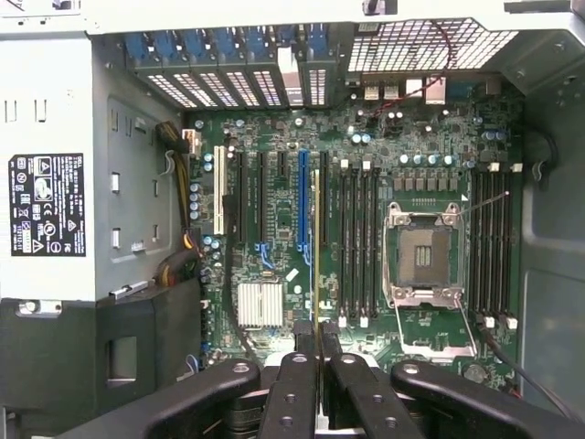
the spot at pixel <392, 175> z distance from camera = 34.8 cm
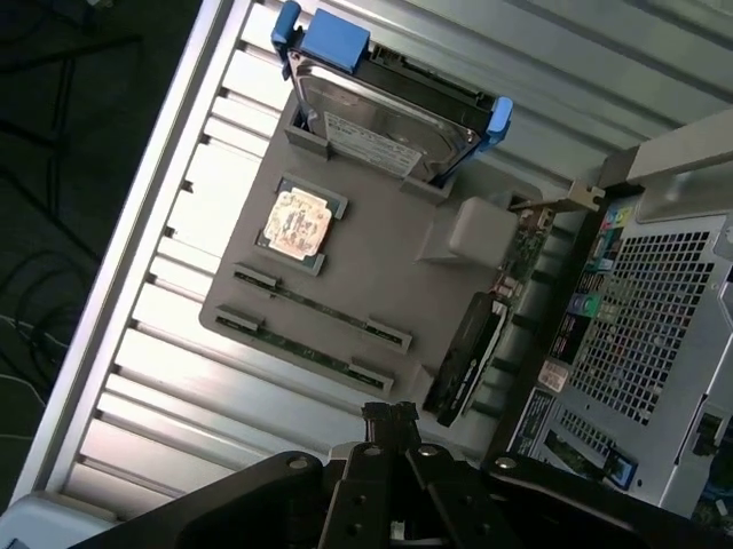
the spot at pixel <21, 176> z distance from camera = 112.7 cm
